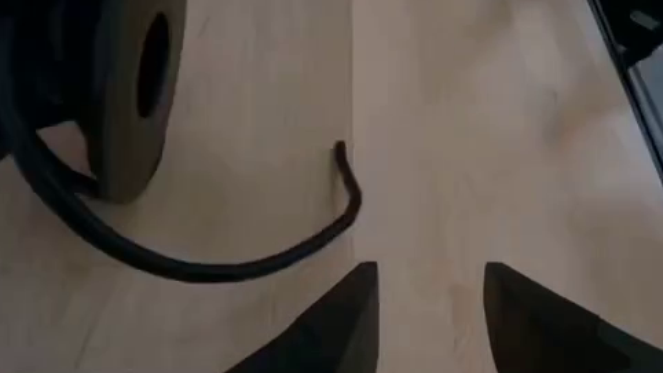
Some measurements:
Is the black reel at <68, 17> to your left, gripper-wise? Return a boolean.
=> true
